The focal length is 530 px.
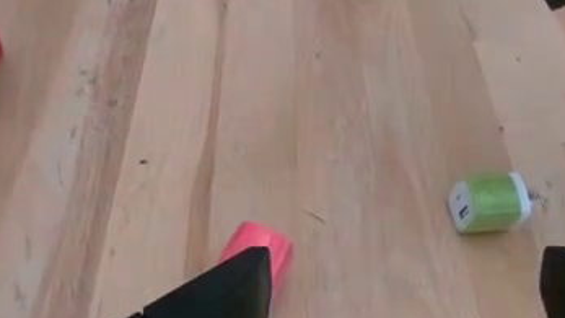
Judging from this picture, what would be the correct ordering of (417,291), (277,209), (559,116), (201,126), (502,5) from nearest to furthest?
(417,291) → (277,209) → (201,126) → (559,116) → (502,5)

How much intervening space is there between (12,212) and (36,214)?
0.01 meters

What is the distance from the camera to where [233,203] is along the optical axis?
28.3 centimetres

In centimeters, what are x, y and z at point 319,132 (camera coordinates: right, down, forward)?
(2.4, -1.6, 32.1)

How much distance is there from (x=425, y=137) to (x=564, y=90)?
138mm

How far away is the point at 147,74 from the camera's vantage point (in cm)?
33.1

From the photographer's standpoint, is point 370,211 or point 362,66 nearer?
point 370,211

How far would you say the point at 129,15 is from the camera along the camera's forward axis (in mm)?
360

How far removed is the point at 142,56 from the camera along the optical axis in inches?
13.33

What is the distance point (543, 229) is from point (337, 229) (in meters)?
0.13

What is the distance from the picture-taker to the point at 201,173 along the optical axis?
0.29 m

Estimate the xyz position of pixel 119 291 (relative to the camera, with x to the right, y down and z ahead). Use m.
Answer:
(-0.072, 0.060, 0.247)

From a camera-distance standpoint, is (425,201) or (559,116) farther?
(559,116)

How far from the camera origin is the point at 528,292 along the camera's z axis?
27.1 cm

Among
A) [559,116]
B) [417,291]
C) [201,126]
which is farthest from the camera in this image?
[559,116]

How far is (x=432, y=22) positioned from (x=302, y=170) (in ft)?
0.62

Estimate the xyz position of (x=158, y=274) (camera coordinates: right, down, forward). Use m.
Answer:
(-0.057, 0.054, 0.254)

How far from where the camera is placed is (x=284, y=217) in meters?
0.28

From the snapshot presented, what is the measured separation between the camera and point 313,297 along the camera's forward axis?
0.840 ft

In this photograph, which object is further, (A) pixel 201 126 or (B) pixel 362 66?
(B) pixel 362 66

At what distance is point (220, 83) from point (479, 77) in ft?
0.61

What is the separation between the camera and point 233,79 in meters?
0.34

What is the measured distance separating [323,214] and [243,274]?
0.20 metres
